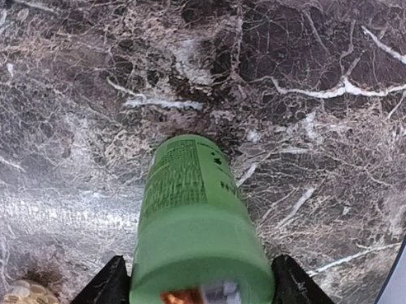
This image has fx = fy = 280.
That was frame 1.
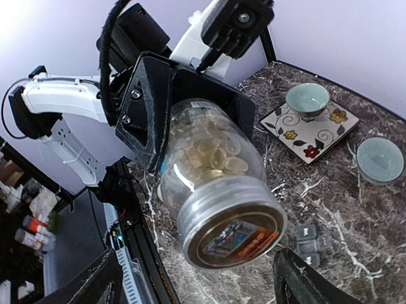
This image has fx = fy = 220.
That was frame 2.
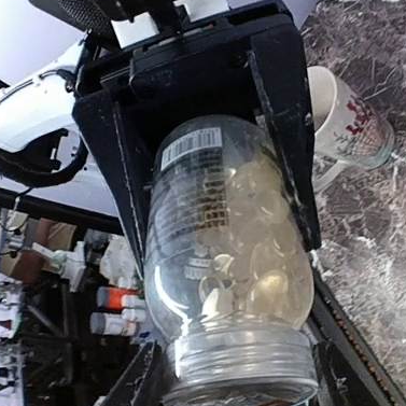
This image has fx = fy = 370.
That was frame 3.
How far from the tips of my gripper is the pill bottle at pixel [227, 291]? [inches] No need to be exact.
1 in
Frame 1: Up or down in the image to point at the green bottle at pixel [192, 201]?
up
